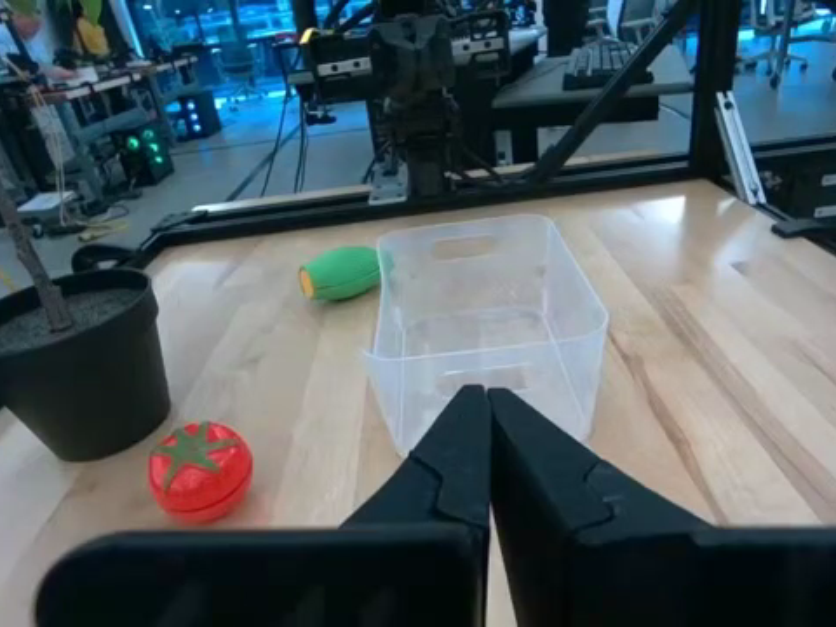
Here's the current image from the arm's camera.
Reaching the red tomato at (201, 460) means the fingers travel 0.141 m left, 0.121 m down and 0.164 m forward.
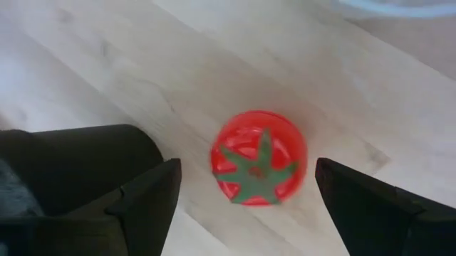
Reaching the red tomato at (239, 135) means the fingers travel 0.005 m left, 0.012 m up and 0.015 m forward.
